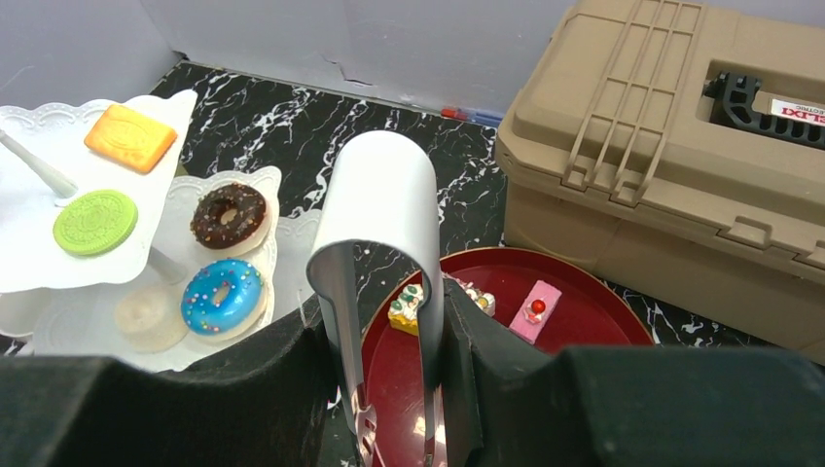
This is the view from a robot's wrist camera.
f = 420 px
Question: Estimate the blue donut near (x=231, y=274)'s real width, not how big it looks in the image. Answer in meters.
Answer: Approximately 0.065 meters.

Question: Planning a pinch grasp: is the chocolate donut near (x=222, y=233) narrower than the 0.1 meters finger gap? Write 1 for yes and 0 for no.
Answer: 1

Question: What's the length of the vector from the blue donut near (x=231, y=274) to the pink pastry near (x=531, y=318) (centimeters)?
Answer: My estimate is 28.1 centimeters.

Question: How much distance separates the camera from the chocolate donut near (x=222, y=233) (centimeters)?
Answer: Roughly 35.8 centimeters.

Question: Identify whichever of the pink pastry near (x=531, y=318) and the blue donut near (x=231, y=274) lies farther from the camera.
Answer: The pink pastry is the more distant one.

